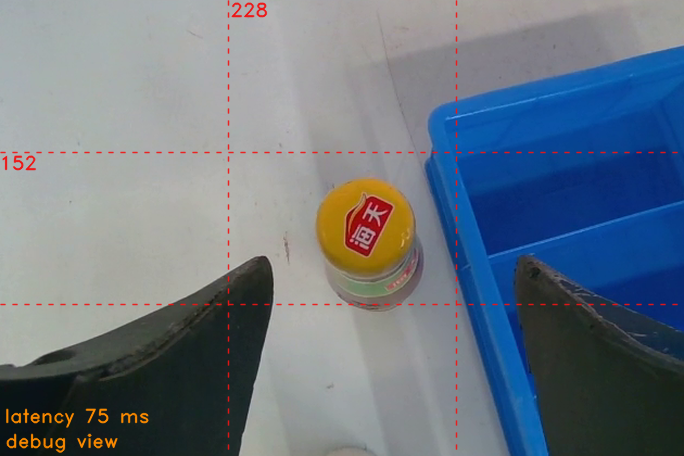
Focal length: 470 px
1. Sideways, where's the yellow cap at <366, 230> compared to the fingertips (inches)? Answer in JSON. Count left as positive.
{"left_in": 0.3}
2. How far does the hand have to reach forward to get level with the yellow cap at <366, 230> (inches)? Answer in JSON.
{"value_in": 0.4}
